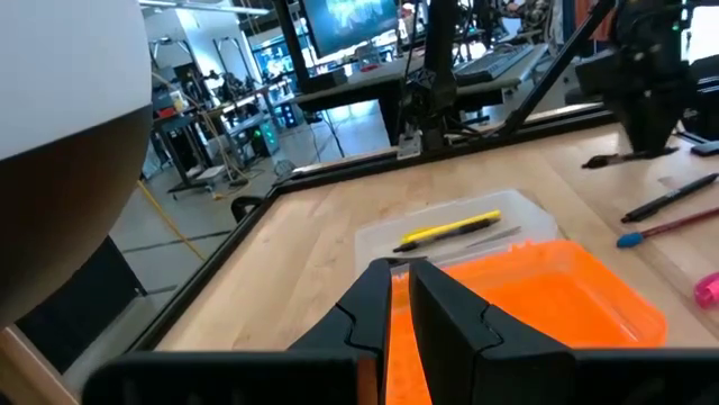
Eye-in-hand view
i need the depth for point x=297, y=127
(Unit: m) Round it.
That's 4.91 m.
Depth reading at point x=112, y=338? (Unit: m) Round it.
Maybe 2.25 m.
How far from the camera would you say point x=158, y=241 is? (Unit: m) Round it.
It's 3.51 m away.
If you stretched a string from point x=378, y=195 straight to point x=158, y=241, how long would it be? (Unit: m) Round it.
Estimated: 3.48 m.
